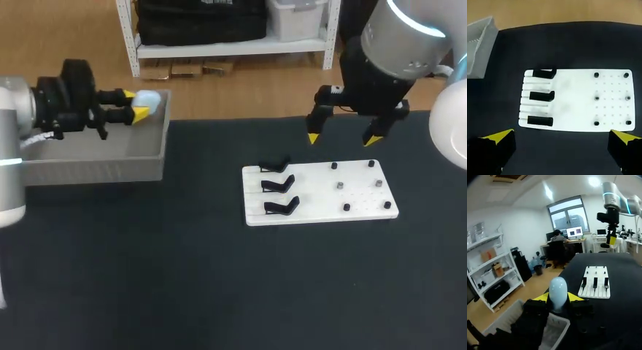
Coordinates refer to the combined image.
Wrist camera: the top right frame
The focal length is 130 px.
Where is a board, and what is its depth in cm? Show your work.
Pixel: (578, 100)
Endpoints: (576, 69), (576, 131)
Size in the image = 131 - 69 = 62 px
Real size: about 15.8 cm
Distance from the camera = focal length * real size / size in the image = 130 * 15.8 / 62 = 33.1 cm
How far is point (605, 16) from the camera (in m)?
1.301
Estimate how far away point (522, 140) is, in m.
0.309
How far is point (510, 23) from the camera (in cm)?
148.0
